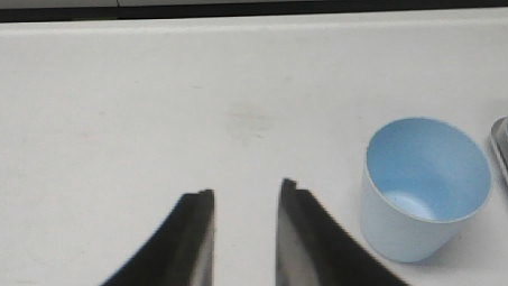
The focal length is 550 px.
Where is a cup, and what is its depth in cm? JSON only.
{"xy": [427, 175], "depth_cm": 39.0}
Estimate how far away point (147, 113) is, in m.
0.464
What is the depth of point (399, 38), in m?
0.520
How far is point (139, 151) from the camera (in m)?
0.439
